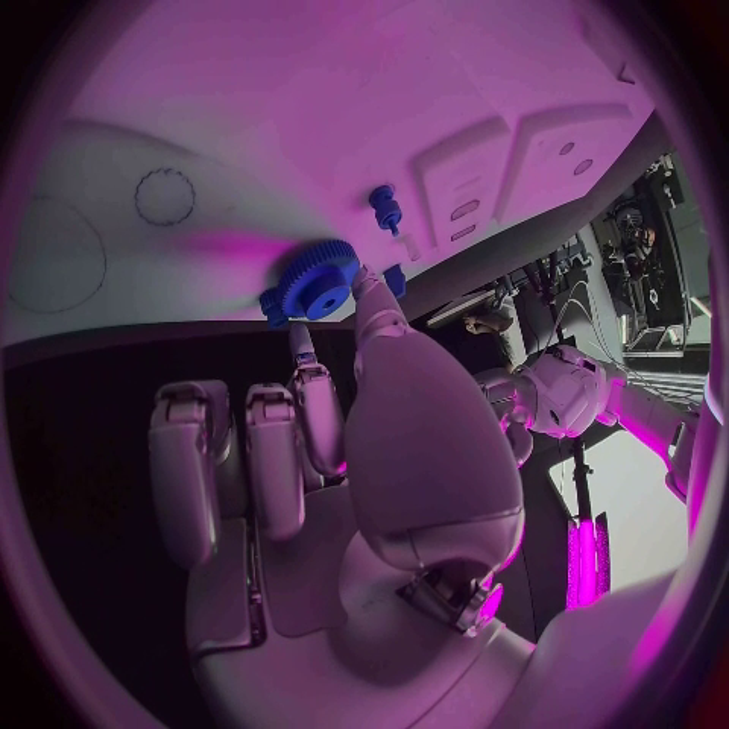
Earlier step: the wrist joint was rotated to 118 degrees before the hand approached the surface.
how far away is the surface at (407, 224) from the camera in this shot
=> about 13.3 centimetres
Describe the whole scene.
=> A pale robotic hand reaches toward a blue toothed wheel and other small blue parts on a light surface with outlines drawn on it. Another robot hand and arm are on the right, with cables and equipment in the background. Pink-purple light tints much of the view.
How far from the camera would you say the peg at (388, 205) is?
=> about 9.4 centimetres
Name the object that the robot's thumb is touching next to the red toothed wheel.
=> The toothed wheel by the thumb is blue, not red, and no separate object can be clearly seen being touched beside it.
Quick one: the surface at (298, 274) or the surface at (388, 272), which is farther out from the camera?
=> the surface at (388, 272)
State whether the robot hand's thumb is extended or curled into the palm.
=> Extended
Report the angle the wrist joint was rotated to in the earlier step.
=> The wrist joint was rotated to 118 degrees.
